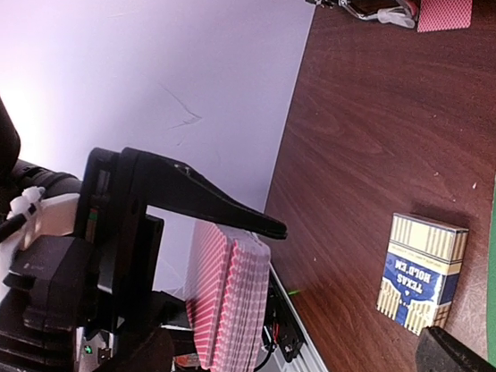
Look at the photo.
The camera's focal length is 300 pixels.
Find the depth of the box located at (424,255). Tell me briefly. -> Maybe 213 mm.
With respect to the gripper, is the box located at (424,255) located on the left or on the right? Tell me briefly. -> Right, no doubt.
